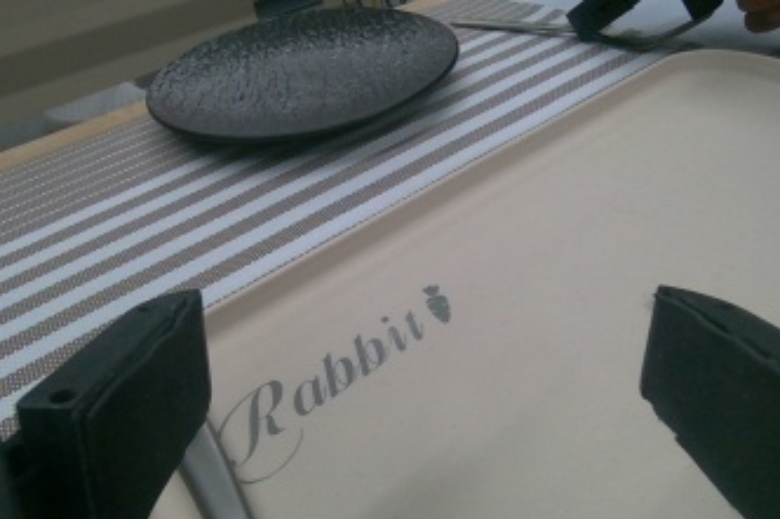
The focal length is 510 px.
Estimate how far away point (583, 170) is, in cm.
24.7
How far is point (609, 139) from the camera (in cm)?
26.3
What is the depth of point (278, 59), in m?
0.38
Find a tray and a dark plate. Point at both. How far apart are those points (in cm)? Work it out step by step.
Tray: at (489, 452), depth ≈ 15.2 cm
Dark plate: at (297, 76), depth ≈ 35.7 cm
Gap across the image ≈ 21.4 cm
Depth gap = 35.7 - 15.2 = 20.5 cm
Total distance = sqrt(gap across the image^2 + depth gap^2) = sqrt(21.4^2 + 20.5^2) = 29.6 cm
